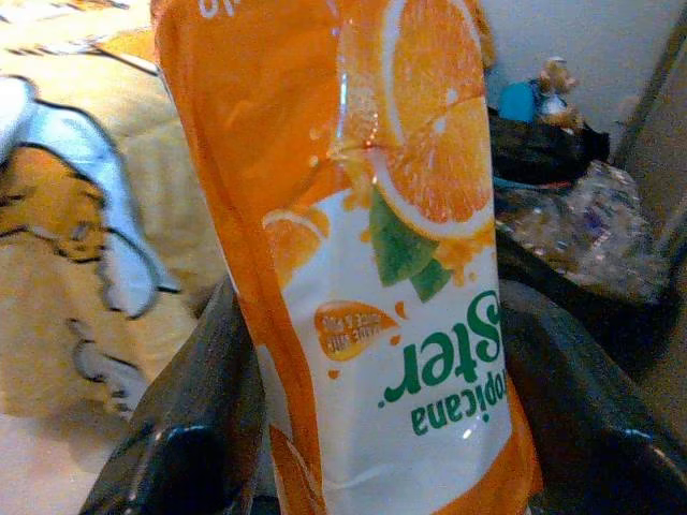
pixel <524, 100> distance from lens (centimetres) = 107
camera range to the orange juice pouch at <375, 247> (centimetres) = 6
